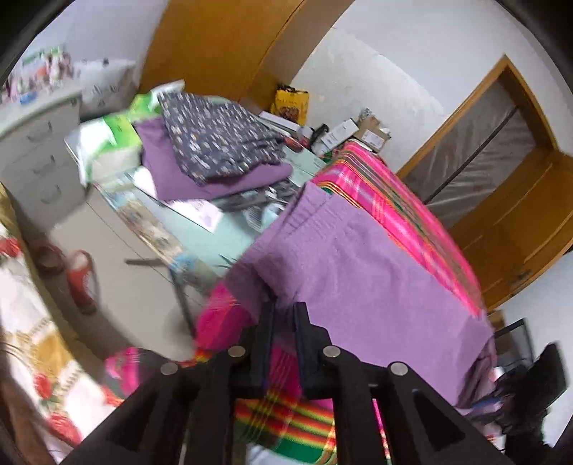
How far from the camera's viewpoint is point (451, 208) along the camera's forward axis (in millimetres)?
1506

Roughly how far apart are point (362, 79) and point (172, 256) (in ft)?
4.79

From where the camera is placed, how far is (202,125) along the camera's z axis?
313 millimetres

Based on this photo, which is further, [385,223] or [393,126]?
[393,126]

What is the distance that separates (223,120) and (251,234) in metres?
0.24

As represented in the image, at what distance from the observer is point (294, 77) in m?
1.13

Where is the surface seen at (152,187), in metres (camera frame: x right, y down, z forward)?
(-0.187, -0.090, 0.261)

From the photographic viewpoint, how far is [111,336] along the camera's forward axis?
0.54m

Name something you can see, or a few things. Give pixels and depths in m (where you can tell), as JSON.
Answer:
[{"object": "purple fleece garment", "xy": [358, 268], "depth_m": 0.197}, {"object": "wooden wardrobe", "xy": [222, 39]}, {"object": "pink plaid bed cover", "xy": [401, 200], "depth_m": 0.486}]

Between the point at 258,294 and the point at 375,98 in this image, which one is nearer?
the point at 258,294

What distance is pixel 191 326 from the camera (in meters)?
0.73

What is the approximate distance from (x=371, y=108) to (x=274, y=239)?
4.668 feet

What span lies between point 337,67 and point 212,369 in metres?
1.57

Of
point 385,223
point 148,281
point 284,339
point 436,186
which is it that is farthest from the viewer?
point 436,186

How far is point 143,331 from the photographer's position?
62.3cm

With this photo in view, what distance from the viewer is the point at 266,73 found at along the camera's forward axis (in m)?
0.82

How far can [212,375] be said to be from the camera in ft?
0.20

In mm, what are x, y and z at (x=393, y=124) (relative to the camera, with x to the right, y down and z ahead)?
(703, -816, 1112)
